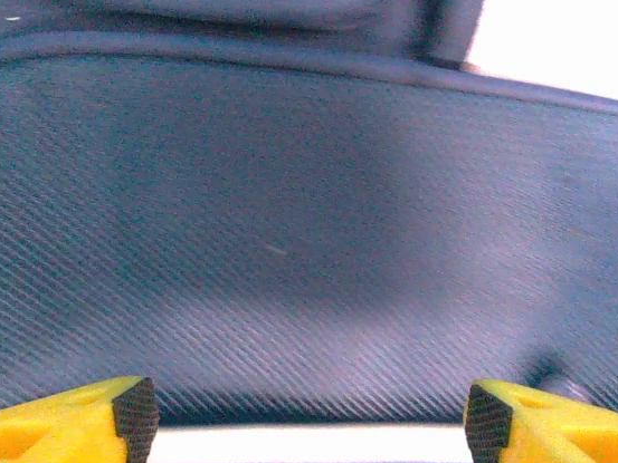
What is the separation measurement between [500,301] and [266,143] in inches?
3.12

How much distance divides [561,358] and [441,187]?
63mm

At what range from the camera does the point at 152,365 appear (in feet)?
0.377

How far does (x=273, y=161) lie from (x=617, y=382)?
123 mm

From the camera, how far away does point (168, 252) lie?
11.4cm

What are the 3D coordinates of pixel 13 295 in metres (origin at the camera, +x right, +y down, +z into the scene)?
(-0.075, 0.016, 0.109)

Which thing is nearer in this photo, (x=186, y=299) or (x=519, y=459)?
(x=519, y=459)

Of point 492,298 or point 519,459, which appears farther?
point 492,298

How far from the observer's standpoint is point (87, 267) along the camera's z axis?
0.366 ft

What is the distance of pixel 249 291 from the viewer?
0.385 feet

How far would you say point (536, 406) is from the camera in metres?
0.075

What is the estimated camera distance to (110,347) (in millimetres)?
113

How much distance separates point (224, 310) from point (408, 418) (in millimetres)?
62

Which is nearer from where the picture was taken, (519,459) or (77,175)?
(519,459)

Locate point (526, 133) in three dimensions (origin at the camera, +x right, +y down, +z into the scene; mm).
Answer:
(62, -28, 125)

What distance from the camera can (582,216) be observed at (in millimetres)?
126

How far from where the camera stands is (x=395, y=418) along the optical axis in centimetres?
12.4

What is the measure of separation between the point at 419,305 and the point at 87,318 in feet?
0.294

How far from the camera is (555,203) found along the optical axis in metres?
0.126

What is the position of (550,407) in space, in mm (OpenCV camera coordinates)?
(41, 30, 74)

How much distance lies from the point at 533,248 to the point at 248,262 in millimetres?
81
